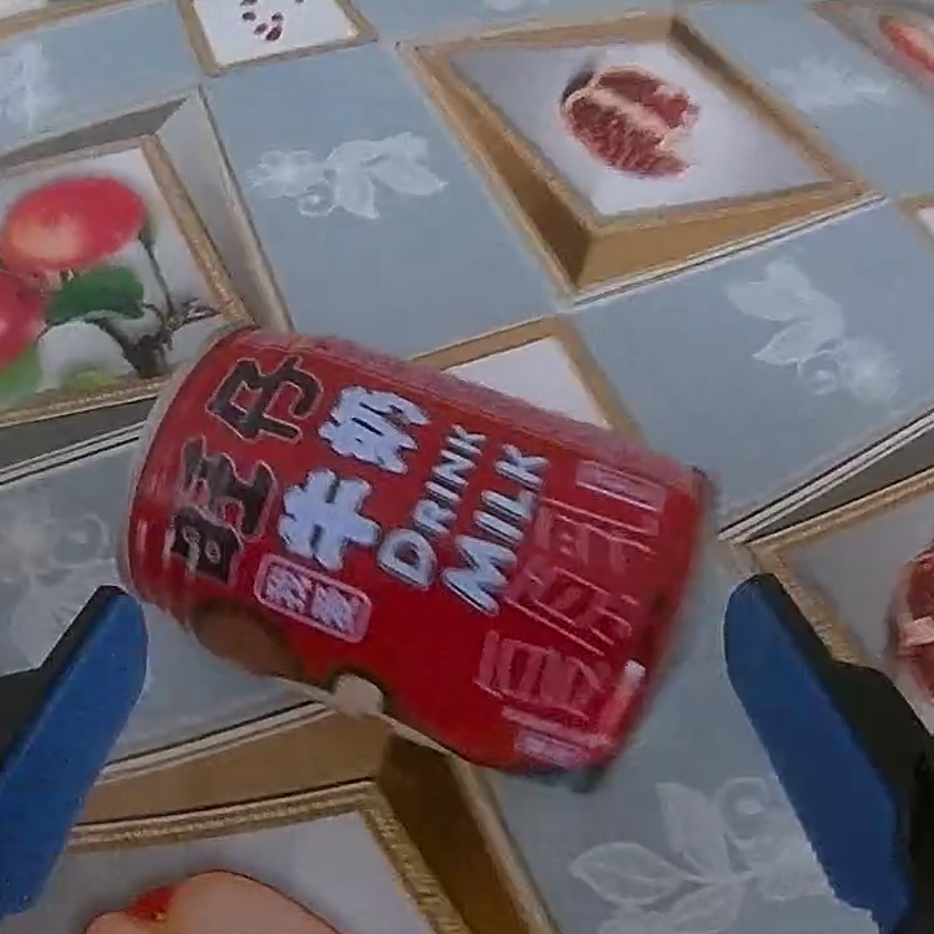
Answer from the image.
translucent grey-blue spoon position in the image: Not in the image.
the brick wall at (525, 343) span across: Not in view.
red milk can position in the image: (414, 551)
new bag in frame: No.
